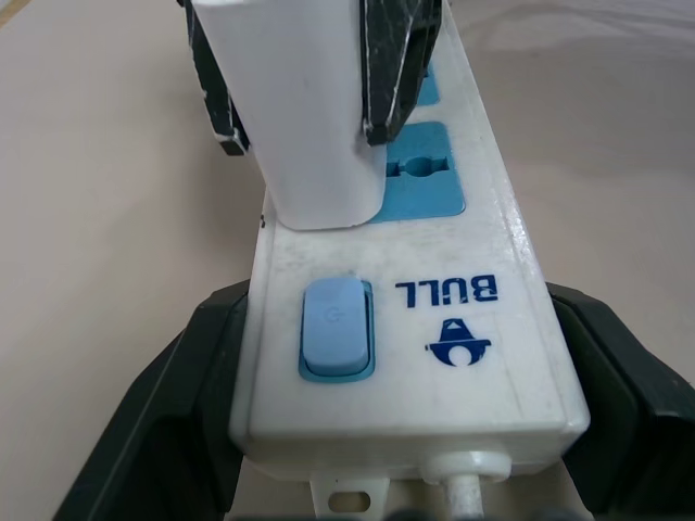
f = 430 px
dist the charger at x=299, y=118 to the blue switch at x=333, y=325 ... 4 centimeters
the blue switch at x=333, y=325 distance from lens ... 7 centimeters
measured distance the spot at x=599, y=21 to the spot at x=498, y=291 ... 21 centimeters
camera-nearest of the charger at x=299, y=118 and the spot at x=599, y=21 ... The charger at x=299, y=118
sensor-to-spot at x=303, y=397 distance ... 7 centimeters
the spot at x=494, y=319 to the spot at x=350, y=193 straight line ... 4 centimeters
